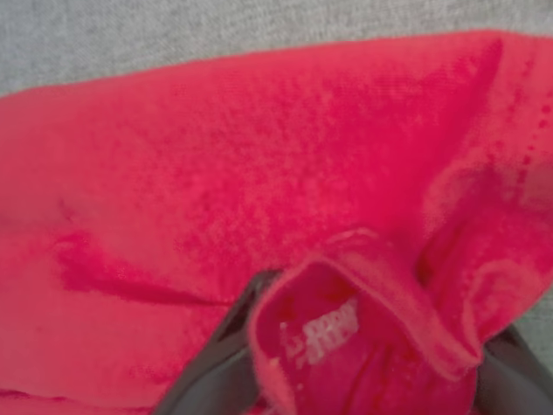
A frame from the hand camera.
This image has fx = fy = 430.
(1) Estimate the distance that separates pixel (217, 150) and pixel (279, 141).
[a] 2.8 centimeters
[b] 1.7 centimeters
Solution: b
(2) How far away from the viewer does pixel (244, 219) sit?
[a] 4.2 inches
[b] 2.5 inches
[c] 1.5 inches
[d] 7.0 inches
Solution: a
